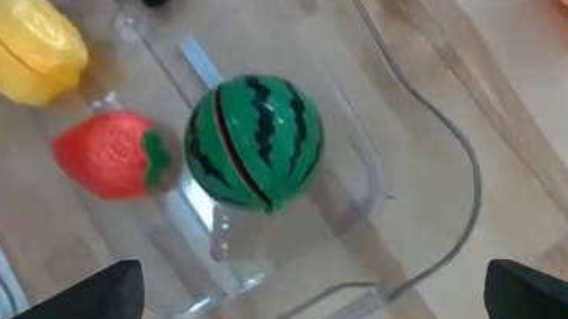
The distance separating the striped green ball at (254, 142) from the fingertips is 10.8 cm.
